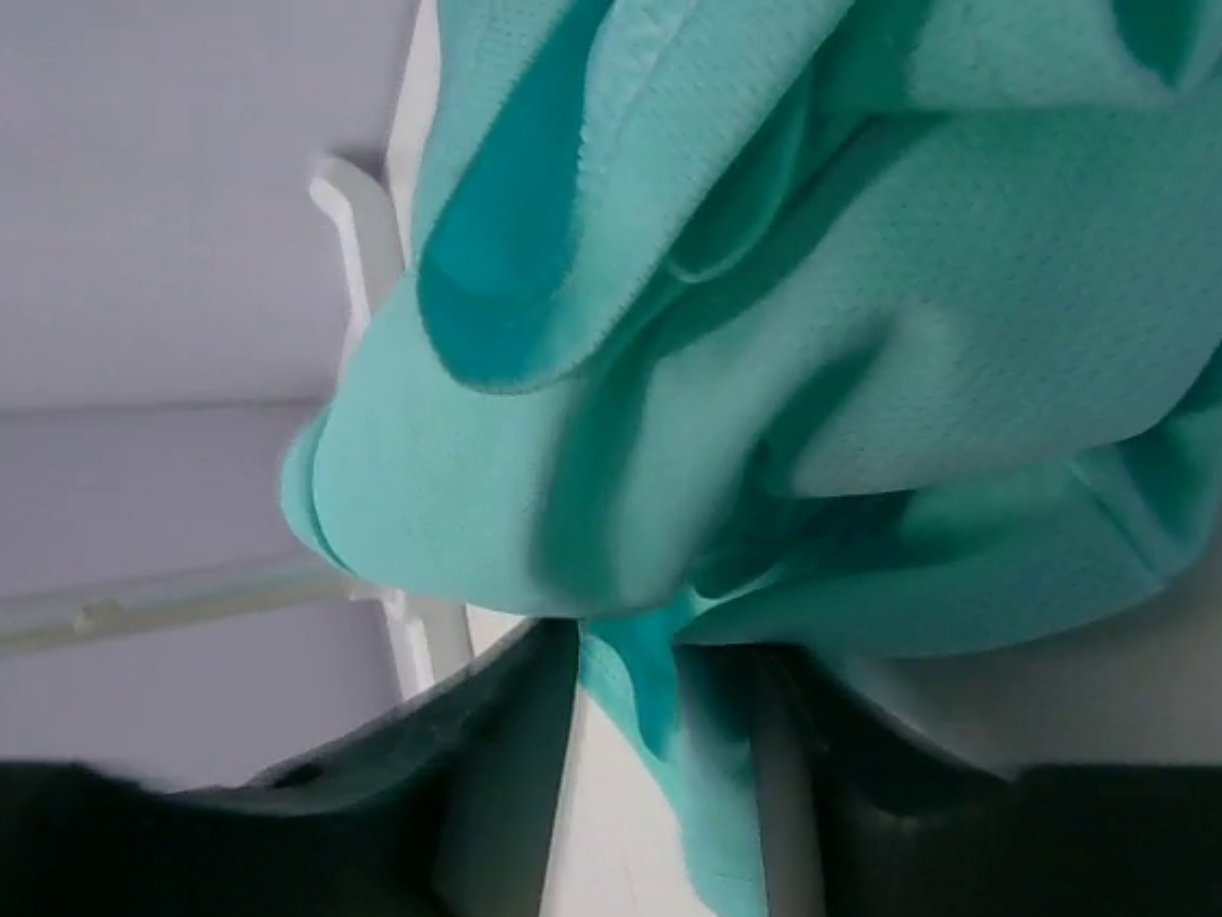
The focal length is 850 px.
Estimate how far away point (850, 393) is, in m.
0.080
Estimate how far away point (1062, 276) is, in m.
0.070
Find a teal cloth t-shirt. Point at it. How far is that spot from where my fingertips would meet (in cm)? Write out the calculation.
Where the fingertips would meet: pixel (659, 623), depth ≈ 14.9 cm
Teal cloth t-shirt: pixel (815, 324), depth ≈ 7.5 cm
Forward = object depth − fingertip depth = 7.5 − 14.9 = -7.4 cm
Right of the fingertips ≈ 1.7 cm
Down from the fingertips ≈ -3.6 cm
Total distance = √(forward² + right² + down²) = √((-7.4)² + 1.7² + (-3.6)²) = 8.4 cm
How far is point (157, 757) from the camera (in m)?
0.559
